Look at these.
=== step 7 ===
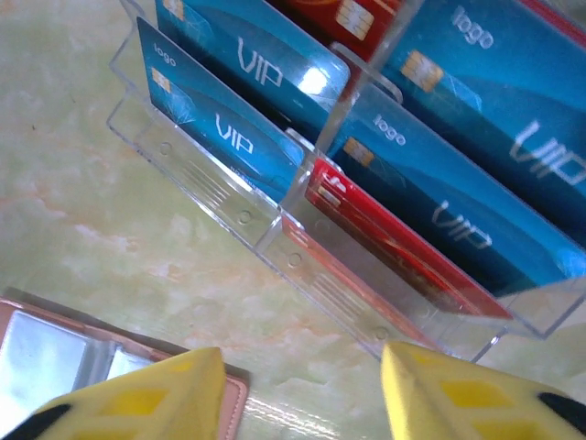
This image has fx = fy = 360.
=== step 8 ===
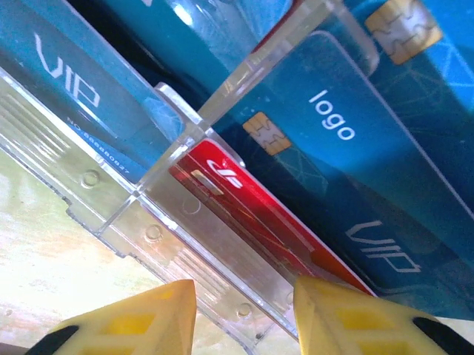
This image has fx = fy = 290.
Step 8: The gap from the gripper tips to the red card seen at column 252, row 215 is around three centimetres.
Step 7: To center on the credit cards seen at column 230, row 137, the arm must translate left.
